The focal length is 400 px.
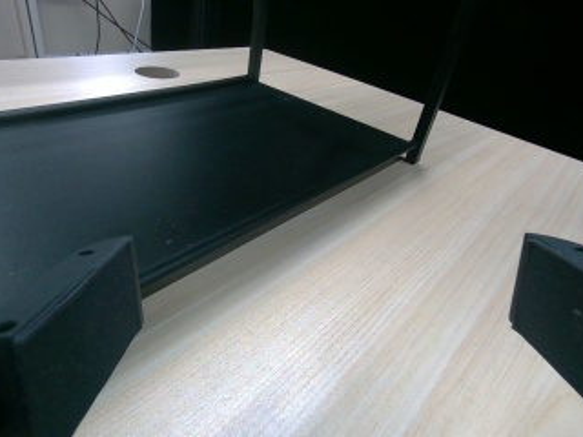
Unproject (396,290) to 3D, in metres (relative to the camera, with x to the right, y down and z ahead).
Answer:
(0.054, 0.037, 0.203)

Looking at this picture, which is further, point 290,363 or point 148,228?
point 148,228

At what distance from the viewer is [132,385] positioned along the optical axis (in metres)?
0.14

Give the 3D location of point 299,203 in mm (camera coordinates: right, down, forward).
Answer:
(5, -9, 236)

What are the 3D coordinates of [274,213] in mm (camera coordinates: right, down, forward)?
(-10, -3, 221)

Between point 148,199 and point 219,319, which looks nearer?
point 219,319

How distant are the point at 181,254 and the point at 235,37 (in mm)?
1211

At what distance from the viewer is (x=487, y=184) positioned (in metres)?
0.33

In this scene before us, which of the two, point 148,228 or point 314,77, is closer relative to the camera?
point 148,228

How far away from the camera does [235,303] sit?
17.7 cm

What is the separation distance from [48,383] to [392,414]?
122 mm

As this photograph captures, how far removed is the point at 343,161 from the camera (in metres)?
0.30

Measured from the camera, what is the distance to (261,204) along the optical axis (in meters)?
0.23

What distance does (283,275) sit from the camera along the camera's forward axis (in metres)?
0.20

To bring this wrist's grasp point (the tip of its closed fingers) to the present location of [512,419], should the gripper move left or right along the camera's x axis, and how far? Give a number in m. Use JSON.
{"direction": "right", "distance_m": 0.075}

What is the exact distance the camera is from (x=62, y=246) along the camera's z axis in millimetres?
171

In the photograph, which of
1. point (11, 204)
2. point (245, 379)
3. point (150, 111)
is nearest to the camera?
point (245, 379)

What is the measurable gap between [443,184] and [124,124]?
0.25m

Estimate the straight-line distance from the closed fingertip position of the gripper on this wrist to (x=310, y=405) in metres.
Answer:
0.07

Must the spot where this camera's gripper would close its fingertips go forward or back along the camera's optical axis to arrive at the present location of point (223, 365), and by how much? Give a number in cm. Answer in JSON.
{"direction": "forward", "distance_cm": 3.8}

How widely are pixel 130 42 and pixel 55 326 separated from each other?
1.89 meters

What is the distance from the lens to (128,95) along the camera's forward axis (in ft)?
1.04

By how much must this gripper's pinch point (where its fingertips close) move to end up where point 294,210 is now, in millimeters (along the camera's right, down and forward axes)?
(-8, -12, 118)

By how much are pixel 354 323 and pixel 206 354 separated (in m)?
0.07

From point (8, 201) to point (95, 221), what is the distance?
45mm

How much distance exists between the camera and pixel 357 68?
735 mm

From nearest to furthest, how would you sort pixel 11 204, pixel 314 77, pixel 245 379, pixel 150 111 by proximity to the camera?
pixel 245 379
pixel 11 204
pixel 150 111
pixel 314 77
